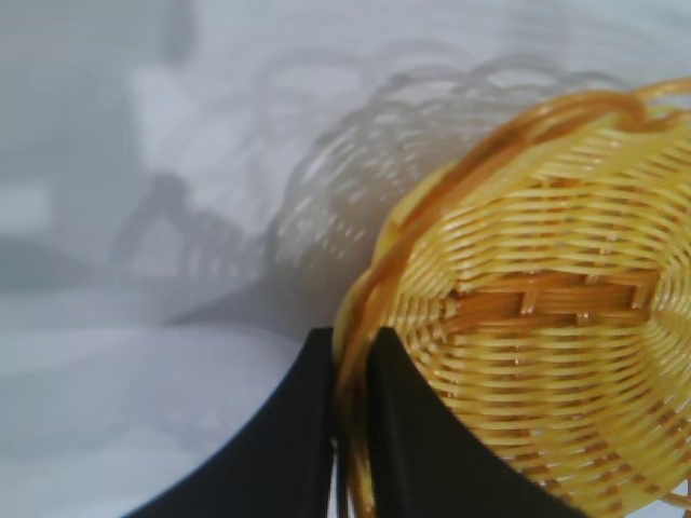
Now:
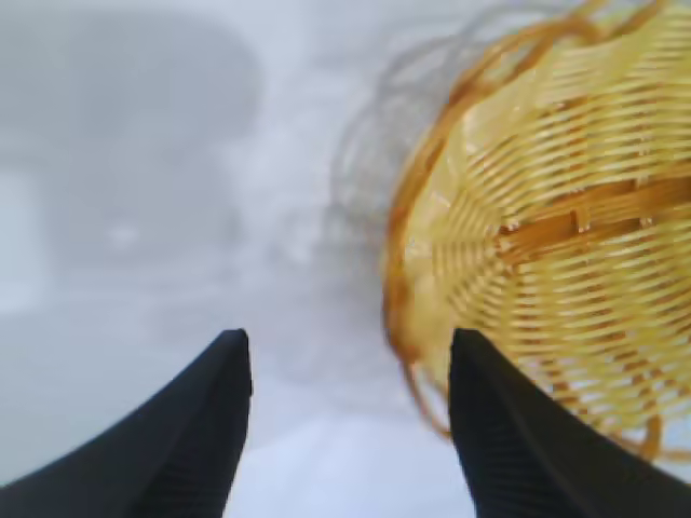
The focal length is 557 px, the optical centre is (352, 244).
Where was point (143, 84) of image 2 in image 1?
out of view
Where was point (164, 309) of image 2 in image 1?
out of view
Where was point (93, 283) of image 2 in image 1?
out of view
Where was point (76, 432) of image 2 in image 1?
out of view
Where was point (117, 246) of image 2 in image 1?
out of view
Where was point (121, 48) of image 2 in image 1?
out of view
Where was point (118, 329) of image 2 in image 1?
out of view
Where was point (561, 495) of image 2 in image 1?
on the gripper
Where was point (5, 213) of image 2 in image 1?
out of view
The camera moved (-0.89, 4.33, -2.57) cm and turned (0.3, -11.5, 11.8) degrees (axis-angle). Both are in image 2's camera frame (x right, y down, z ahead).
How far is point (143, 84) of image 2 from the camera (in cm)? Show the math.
In image 1: out of view, so can't triangulate
Estimated depth ≈ 13.7 cm
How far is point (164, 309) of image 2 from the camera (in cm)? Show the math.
In image 1: out of view, so can't triangulate
Estimated depth ≈ 15.2 cm
